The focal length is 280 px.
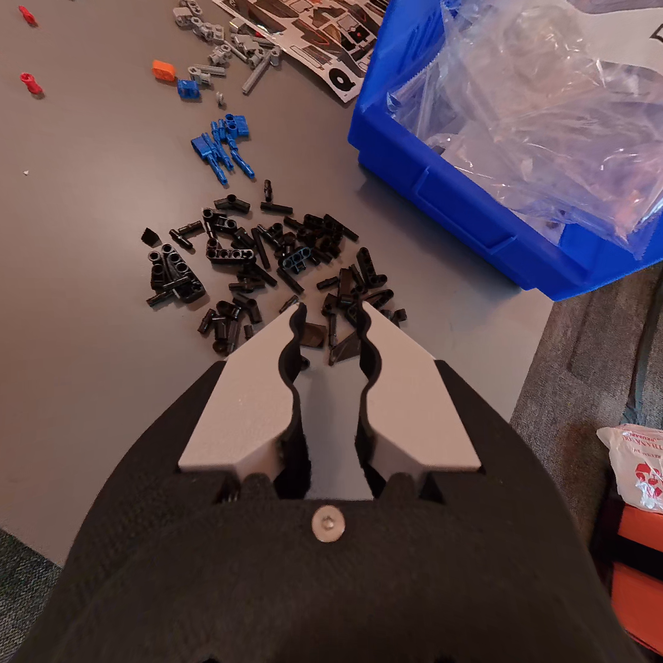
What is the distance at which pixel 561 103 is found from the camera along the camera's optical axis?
183mm

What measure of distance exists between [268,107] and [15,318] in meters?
0.234

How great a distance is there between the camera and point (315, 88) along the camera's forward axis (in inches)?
9.92

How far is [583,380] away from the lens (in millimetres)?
1175

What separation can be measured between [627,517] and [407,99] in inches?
59.26

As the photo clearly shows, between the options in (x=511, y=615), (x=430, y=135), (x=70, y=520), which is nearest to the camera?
(x=511, y=615)

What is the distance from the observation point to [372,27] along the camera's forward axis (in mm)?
290

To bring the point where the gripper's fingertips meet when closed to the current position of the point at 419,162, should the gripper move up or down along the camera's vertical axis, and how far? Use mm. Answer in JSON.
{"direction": "up", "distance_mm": 101}

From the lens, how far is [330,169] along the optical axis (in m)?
0.233

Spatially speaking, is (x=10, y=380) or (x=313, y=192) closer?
(x=10, y=380)

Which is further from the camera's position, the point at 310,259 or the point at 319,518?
the point at 310,259

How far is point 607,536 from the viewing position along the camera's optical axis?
38.86 inches

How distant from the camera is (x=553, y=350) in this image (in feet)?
3.865

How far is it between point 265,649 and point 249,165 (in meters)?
0.254

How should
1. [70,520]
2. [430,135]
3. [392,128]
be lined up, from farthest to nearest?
[430,135], [392,128], [70,520]

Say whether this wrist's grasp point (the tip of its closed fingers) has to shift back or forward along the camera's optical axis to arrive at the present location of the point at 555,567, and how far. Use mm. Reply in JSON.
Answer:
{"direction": "back", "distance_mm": 105}

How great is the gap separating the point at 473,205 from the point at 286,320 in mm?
163

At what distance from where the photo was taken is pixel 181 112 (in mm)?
214

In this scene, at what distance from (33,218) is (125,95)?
0.379 ft

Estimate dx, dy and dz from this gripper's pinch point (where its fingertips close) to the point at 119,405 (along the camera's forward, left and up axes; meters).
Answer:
(0.005, 0.120, -0.056)

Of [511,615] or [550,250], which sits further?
[550,250]

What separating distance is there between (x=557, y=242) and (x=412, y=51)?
189 millimetres

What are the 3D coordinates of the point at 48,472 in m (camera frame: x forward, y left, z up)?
(0.142, 0.145, -0.072)

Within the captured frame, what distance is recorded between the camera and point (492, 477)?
61 mm

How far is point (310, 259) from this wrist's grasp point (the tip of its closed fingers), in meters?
0.066

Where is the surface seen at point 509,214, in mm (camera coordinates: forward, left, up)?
(191, -122, 80)

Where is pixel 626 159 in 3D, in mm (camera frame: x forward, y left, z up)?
(168, -178, 104)
